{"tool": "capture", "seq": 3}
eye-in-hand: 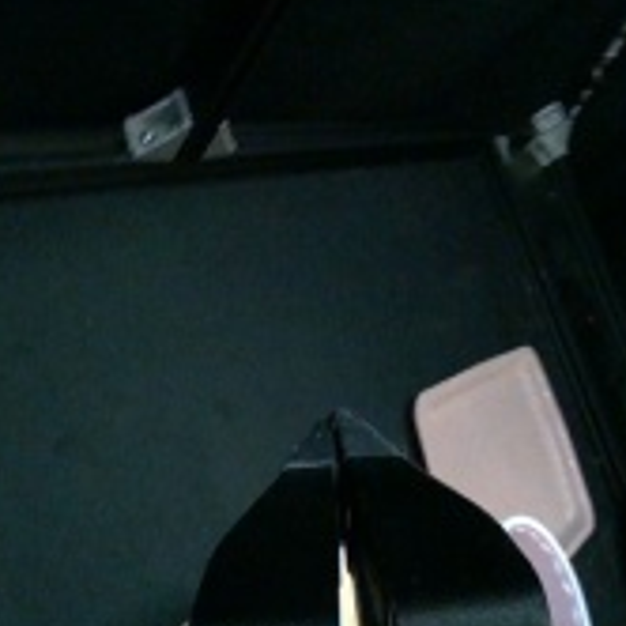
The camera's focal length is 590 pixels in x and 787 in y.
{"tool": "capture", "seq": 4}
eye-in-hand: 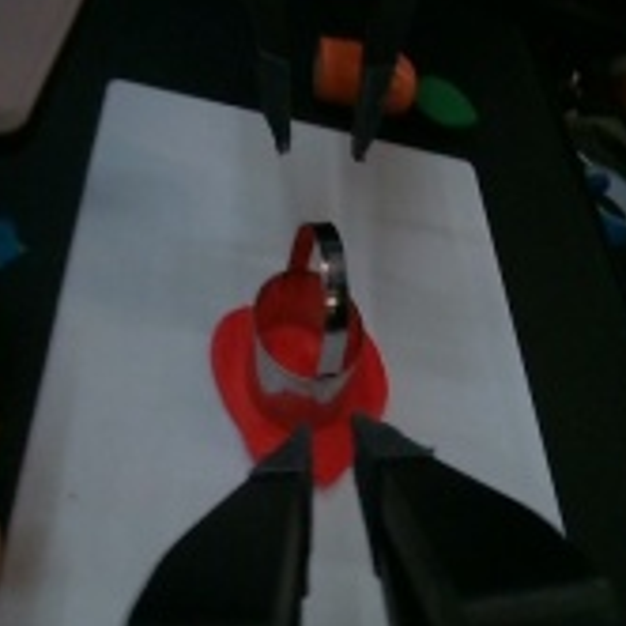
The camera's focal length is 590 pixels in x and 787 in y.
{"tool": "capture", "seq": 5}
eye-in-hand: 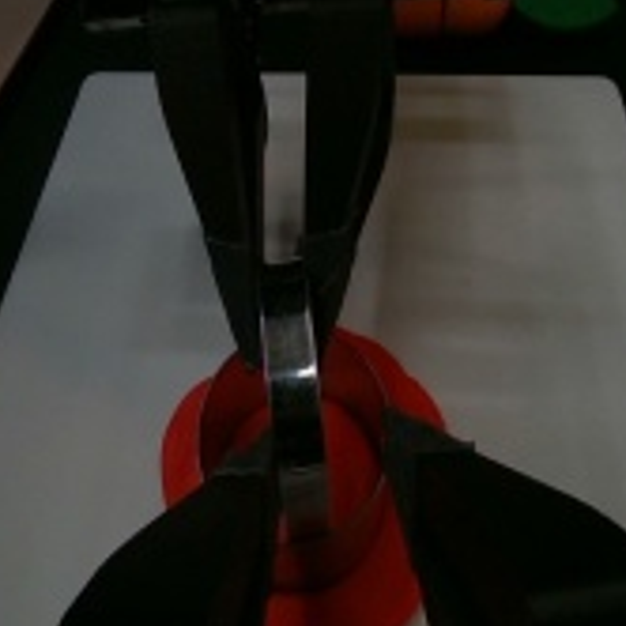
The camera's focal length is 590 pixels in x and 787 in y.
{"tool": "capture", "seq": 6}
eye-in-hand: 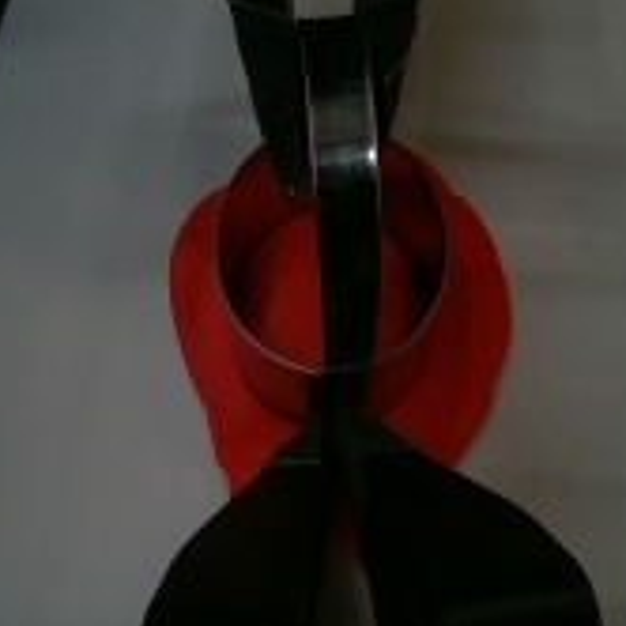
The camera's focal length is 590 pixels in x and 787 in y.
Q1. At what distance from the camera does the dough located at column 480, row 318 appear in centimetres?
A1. 15.3 cm.

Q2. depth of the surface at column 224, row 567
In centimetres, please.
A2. 8.1 cm.

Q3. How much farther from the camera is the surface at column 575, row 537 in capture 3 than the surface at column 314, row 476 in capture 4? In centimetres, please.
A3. 24.4 cm.

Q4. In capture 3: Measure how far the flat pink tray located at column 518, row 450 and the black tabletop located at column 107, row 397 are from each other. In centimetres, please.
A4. 35.9 cm.

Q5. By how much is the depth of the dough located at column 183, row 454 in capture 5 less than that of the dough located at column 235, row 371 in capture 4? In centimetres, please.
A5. 10.9 cm.

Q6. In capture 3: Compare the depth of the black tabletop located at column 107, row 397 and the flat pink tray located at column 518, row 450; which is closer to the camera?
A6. The black tabletop.

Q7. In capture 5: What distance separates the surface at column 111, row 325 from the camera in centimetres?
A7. 21.9 cm.

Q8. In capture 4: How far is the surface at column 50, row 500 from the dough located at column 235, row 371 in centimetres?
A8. 9.3 cm.

